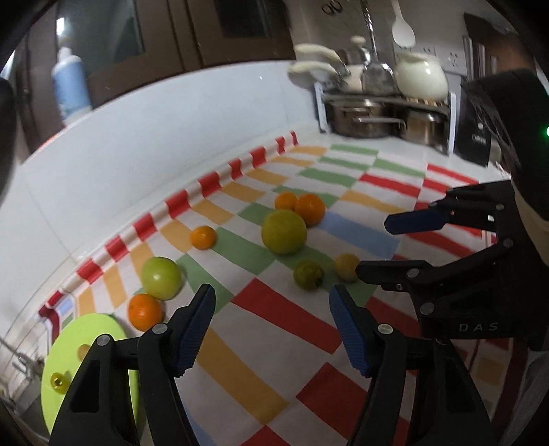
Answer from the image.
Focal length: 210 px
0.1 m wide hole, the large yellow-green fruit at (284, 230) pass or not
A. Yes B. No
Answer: A
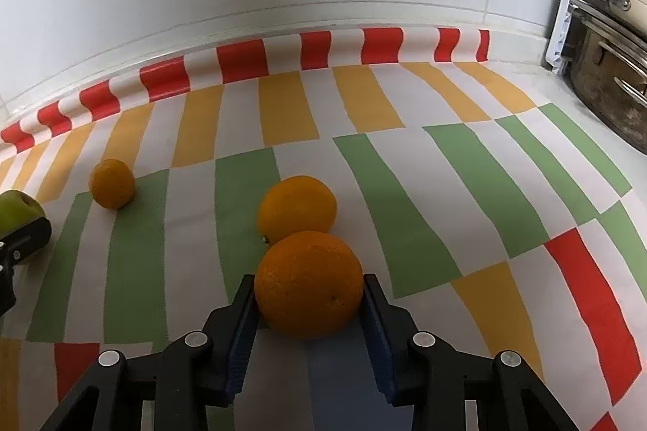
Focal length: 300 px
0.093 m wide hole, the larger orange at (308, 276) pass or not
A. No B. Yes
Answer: B
